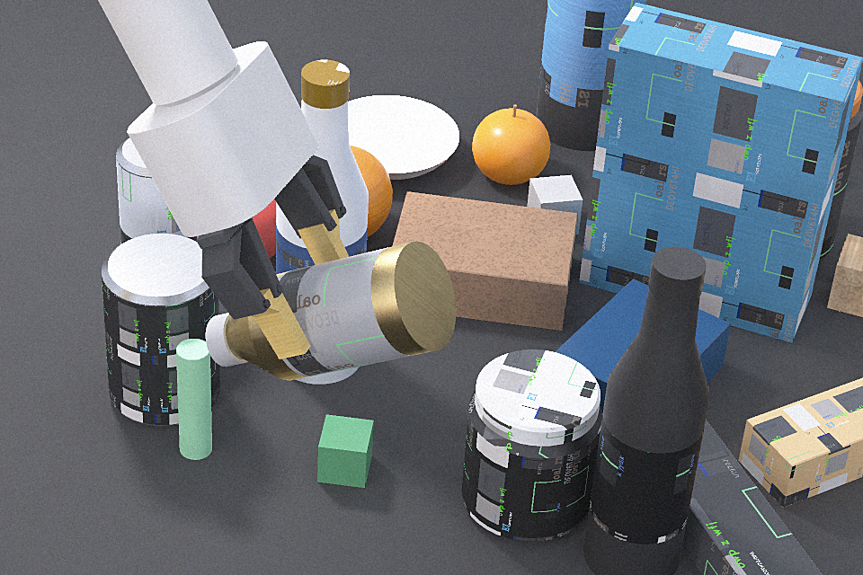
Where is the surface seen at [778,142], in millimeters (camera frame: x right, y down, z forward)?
(231, -97, 1329)

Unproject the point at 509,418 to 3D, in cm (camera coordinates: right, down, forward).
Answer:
(4.7, 7.8, 119.7)

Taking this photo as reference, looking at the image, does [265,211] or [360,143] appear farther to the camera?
[360,143]

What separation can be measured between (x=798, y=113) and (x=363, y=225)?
0.295 m

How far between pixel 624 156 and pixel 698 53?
9.5cm

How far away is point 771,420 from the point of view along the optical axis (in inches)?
51.09

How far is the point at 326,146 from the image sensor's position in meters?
1.255

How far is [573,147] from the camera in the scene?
1.597 m

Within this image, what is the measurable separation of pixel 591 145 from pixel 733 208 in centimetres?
24.2

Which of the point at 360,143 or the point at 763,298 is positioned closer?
the point at 763,298

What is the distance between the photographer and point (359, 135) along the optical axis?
158.8cm

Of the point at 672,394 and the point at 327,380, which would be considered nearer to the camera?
the point at 672,394

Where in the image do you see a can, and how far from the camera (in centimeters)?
[154, 322], 125.8 centimeters

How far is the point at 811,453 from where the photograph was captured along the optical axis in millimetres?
1275

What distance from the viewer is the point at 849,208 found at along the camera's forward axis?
1554mm

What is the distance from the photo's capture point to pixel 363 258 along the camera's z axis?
42.17 inches

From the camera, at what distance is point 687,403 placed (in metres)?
1.140

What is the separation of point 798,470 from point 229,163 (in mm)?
457
